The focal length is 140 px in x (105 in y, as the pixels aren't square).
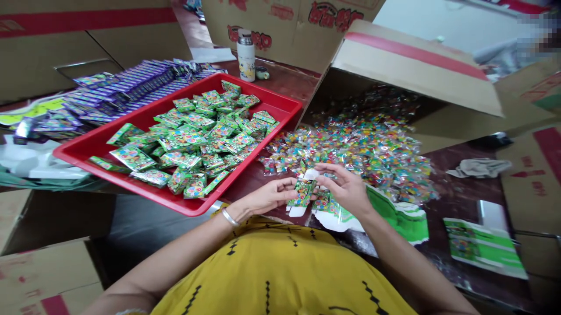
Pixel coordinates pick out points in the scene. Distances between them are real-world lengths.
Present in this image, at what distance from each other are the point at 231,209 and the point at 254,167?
0.179m

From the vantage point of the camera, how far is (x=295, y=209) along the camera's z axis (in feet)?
0.948

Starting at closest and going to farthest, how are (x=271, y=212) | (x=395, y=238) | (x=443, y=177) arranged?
(x=395, y=238), (x=271, y=212), (x=443, y=177)

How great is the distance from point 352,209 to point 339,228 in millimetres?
147

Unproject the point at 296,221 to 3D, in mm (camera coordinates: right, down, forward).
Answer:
(34, 235, 372)

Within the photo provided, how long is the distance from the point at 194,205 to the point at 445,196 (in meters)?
0.834

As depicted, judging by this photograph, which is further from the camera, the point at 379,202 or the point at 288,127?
the point at 288,127

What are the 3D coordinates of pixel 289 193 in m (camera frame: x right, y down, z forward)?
(0.010, 0.096, 0.266)

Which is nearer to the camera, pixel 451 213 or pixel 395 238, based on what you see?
pixel 395 238

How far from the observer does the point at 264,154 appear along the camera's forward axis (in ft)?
1.510

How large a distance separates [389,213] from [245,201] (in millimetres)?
381

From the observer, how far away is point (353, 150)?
0.462 meters

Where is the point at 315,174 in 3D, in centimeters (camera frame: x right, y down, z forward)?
(7.1, 5.3, 30.8)

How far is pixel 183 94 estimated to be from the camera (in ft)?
1.467

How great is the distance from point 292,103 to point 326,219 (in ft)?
1.897

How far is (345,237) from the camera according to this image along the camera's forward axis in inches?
14.78

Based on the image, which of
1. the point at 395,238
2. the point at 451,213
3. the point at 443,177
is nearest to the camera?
the point at 395,238

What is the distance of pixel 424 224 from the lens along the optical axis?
15.47 inches

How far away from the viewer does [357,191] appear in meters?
0.255

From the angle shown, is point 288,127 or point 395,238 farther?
point 288,127

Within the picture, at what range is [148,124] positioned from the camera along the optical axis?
1.356ft

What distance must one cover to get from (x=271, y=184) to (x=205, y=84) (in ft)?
1.777

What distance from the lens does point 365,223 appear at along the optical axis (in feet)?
0.840
